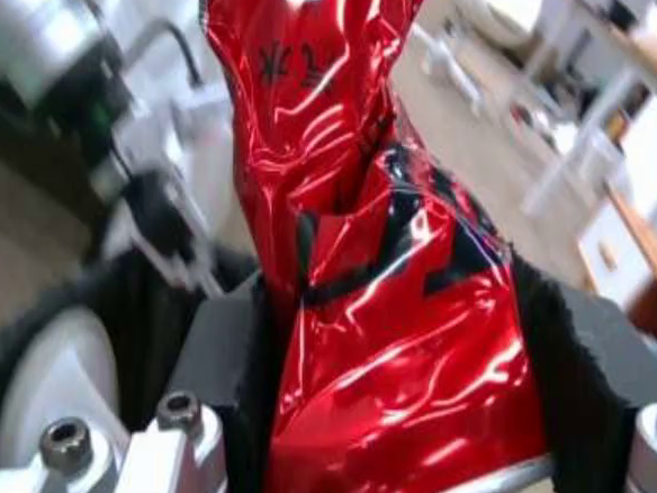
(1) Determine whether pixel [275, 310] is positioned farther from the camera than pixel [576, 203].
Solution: No
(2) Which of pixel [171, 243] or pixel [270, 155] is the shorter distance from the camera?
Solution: pixel [270, 155]
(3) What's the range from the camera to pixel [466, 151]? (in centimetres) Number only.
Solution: 267.3
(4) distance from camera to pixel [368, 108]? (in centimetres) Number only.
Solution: 10.7
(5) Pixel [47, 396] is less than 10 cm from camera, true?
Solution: No
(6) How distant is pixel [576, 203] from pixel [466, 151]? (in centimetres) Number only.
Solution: 113.2
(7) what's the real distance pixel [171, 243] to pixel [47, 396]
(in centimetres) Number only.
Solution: 10.1
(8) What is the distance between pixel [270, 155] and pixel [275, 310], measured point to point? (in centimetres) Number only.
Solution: 2.2
